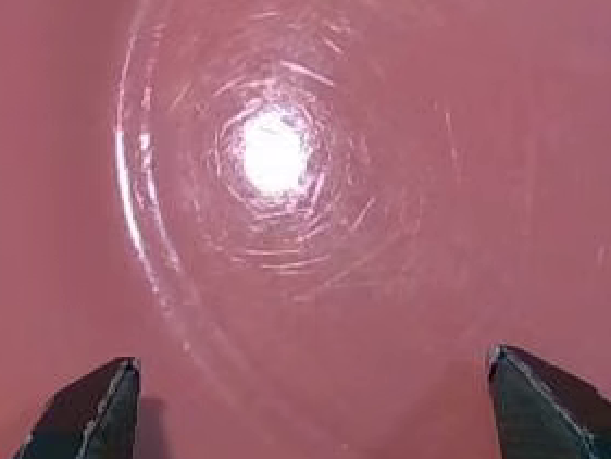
the surface at 440,281 distance to camera = 11.9 centimetres.
depth at the surface at 153,301 = 12.0 centimetres.
camera-to-surface at 5,212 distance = 11.9 centimetres.
camera depth of the surface at 101,16 = 13.6 centimetres.
estimated depth of the surface at 551,238 = 12.0 centimetres.
d(the surface at 5,212, the surface at 440,281) = 6.0 centimetres.
distance camera to the surface at 312,127 = 12.9 centimetres.
